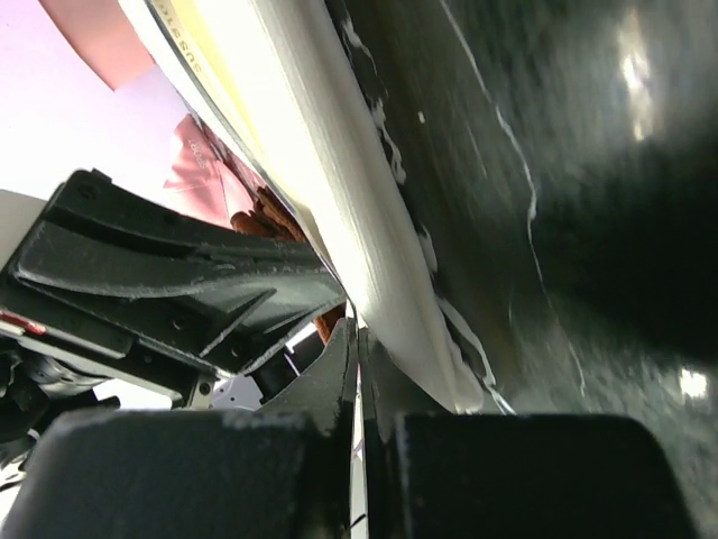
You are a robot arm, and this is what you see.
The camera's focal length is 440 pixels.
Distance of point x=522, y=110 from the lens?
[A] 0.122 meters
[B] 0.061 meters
[B] 0.061 meters
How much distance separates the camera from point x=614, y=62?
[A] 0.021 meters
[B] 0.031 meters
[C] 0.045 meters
[C] 0.045 meters
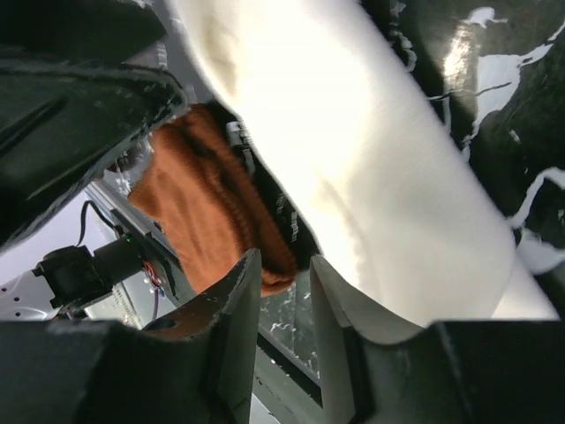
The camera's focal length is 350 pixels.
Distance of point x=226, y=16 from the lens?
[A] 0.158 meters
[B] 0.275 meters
[A] 0.158 meters
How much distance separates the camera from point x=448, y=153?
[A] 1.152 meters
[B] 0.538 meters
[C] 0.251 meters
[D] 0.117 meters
[D] 0.117 meters
